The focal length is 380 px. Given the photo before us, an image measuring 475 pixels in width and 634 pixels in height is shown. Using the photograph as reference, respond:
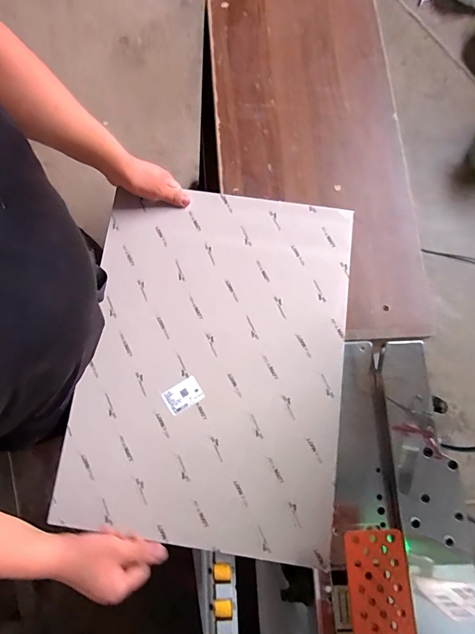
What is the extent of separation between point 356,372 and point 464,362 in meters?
1.285

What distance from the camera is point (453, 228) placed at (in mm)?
1821

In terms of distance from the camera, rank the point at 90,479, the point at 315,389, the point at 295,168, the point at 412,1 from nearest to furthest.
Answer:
the point at 90,479, the point at 315,389, the point at 295,168, the point at 412,1

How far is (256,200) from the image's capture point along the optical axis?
27.77 inches

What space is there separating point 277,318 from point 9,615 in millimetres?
1444

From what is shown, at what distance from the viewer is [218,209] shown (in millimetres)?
693

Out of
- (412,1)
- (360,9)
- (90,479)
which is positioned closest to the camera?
(90,479)

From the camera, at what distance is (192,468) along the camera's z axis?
582mm

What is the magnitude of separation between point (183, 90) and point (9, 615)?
228.0 cm

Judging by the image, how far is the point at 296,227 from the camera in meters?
0.701

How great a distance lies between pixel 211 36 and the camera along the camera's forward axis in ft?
2.719

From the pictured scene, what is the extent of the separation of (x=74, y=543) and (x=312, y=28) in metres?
1.049

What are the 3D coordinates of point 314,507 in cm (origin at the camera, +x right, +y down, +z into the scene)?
(11.3, 29.1, 59.0)

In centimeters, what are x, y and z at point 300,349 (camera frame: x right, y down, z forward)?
(9.9, 5.5, 64.5)

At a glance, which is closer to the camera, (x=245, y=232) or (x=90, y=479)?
(x=90, y=479)

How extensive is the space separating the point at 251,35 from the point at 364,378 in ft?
2.414

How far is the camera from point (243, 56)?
2.649ft

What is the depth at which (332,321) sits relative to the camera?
0.663 m

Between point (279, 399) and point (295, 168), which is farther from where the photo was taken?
point (295, 168)

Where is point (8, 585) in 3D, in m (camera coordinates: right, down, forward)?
(-0.829, 0.973, 1.248)

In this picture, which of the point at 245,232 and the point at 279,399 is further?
the point at 245,232

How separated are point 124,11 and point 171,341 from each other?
2.069 metres

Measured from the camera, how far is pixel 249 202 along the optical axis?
704 mm
